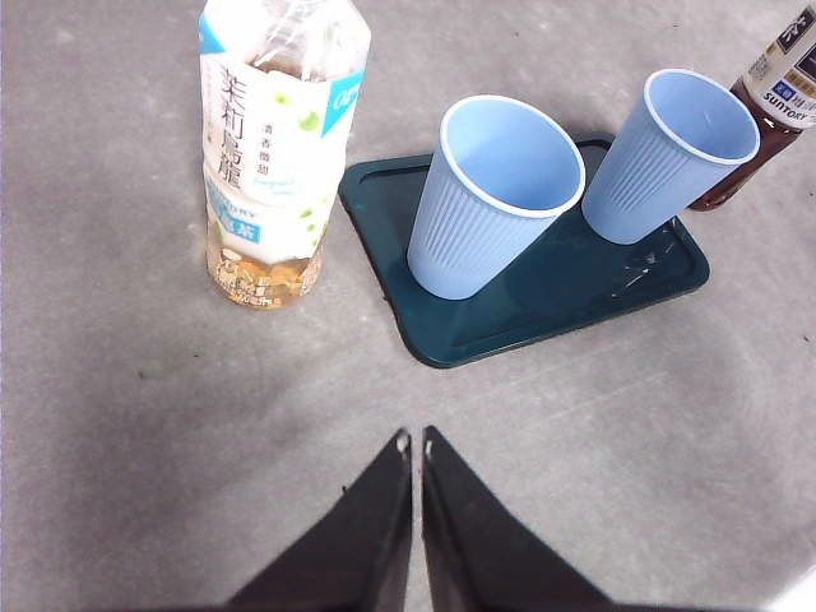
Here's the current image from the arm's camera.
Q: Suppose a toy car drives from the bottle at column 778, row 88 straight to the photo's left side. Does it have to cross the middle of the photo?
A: yes
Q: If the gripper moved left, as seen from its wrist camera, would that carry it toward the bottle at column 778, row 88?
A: no
